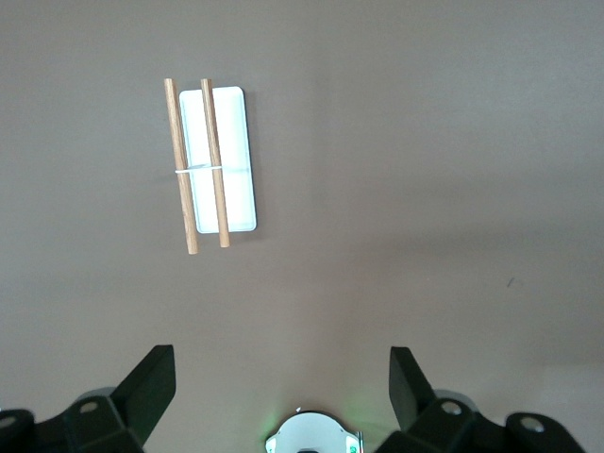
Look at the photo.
How far back from the lens is point (146, 82)?

23.8 inches

How far apart are point (238, 434) and point (427, 244) in real space, point to point?

21.1 inches

How far away does point (142, 356) sit from the point where this was shot?

28.1 inches

Give the depth of point (474, 139) relative to the camera.

23.5 inches

how far apart point (183, 185) and point (142, 356)

15.7 inches

From the camera's point of view, which is nearer: point (238, 434) or point (183, 185)?

point (183, 185)

Determine whether point (427, 244) is located at a distance greater than 11 inches from the camera. (Y/N)

Y

